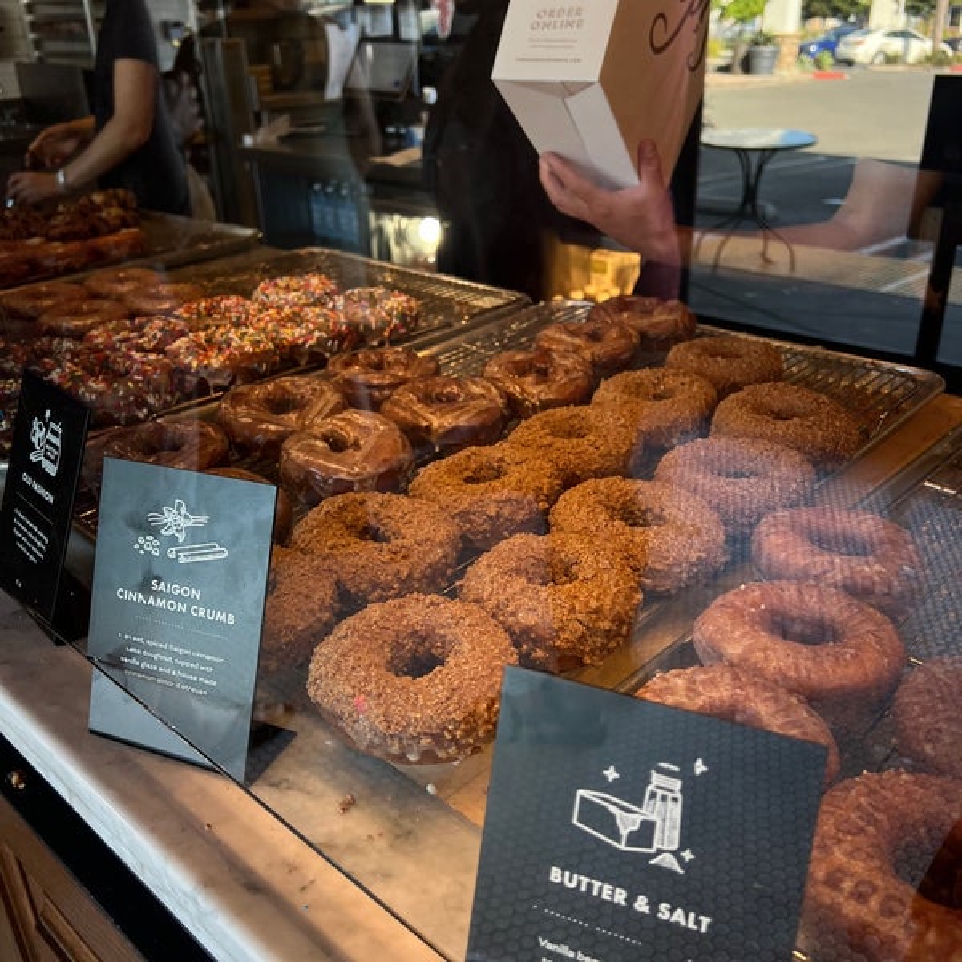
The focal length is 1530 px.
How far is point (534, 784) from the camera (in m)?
0.575
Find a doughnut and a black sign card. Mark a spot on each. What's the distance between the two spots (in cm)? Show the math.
Doughnut: at (804, 642), depth ≈ 74.9 cm
Black sign card: at (180, 603), depth ≈ 71.5 cm
Difference across the image ≈ 29.9 cm
Depth difference = 74.9 − 71.5 = 3.4 cm
Straight-line distance = √(difference across the image² + depth difference²) = √(29.9² + 3.4²) = 30.1 cm
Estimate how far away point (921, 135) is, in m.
1.059
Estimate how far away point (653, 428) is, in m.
0.980
